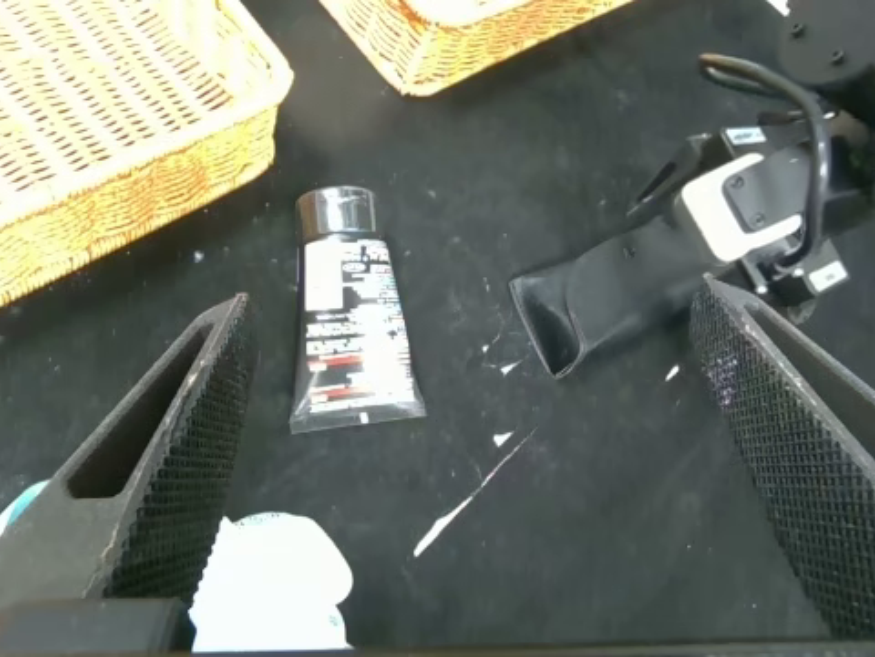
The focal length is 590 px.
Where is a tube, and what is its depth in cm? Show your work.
Pixel: (350, 338)
Edges: (325, 189), (358, 425)
Size in pixels = √((358 - 325)² + (425 - 189)²) = 238 px
Actual size ≈ 12.9 cm
Depth = focal length · actual size / size in pixels = 590 · 12.9 / 238 = 32.0 cm
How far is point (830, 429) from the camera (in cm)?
8.3
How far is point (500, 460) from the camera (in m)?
0.340
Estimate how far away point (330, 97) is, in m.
0.403
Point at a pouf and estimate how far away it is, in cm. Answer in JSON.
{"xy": [265, 575], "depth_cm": 21.0}
